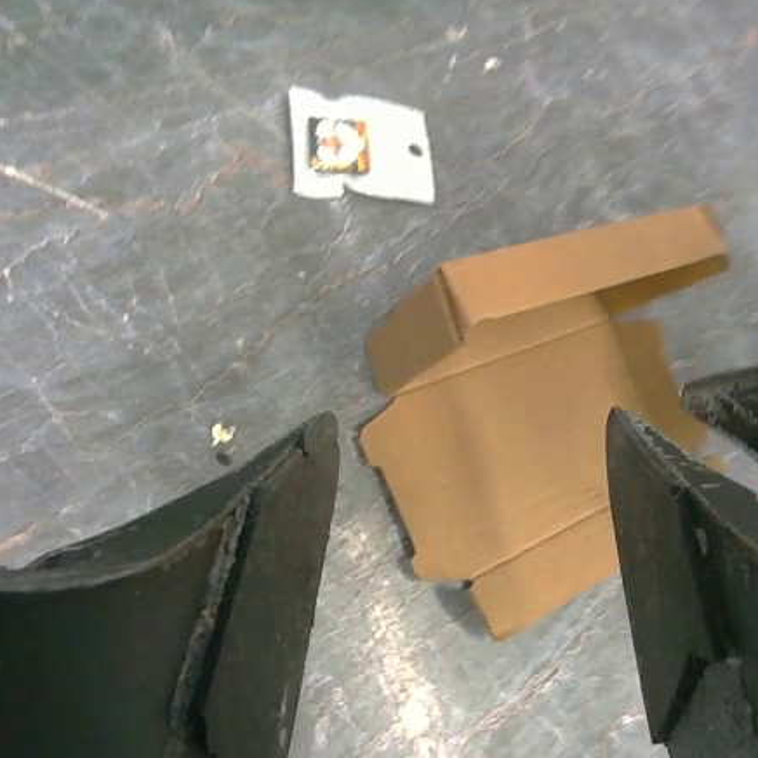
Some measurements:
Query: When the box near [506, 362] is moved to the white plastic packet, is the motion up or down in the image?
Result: up
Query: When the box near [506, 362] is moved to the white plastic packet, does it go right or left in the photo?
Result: left
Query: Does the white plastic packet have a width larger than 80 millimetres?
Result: no
